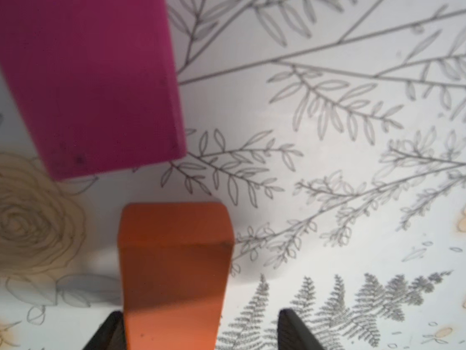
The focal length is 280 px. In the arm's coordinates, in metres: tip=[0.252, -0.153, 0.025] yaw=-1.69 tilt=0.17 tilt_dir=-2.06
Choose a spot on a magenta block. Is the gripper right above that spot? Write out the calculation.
Magenta block: pixel (70, 42)
Going straight down, the gripper lands at: (198, 322)
Gap right in the image: about -0.021 m
Gap up in the image: about 0.085 m
Image right, in the arm's axes = (cos(yaw), sin(yaw)) = (cos(-1.69), sin(-1.69)) = (-0.119, -0.993)
Image up, in the arm's axes = (-sin(yaw), cos(yaw)) = (0.993, -0.119)
Move = gap right * image right + gap up * image up = -0.021 * (-0.119, -0.993) + 0.085 * (0.993, -0.119) = (0.087, 0.011) m
Target = tip + move = (0.252, -0.153) + (0.087, 0.011) = (0.339, -0.142) m
Length of the move = sqrt(0.087^2 + 0.011^2) = 0.088 m
Lined up (within 0.02 m)? 0.088 >= 0.02, so no
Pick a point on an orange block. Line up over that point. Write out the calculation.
Orange block: pixel (175, 287)
Going straight down, the gripper lands at: (198, 322)
Gap right in the image: about -0.007 m
Gap up in the image: about 0.022 m
Image right, in the arm's axes = (cos(yaw), sin(yaw)) = (cos(-1.69), sin(-1.69)) = (-0.119, -0.993)
Image up, in the arm's axes = (-sin(yaw), cos(yaw)) = (0.993, -0.119)
Move = gap right * image right + gap up * image up = -0.007 * (-0.119, -0.993) + 0.022 * (0.993, -0.119) = (0.023, 0.004) m
Target = tip + move = (0.252, -0.153) + (0.023, 0.004) = (0.275, -0.149) m
Length of the move = sqrt(0.023^2 + 0.004^2) = 0.023 m
Lined up to begin with (within 0.02 m)? 0.023 >= 0.02, so no
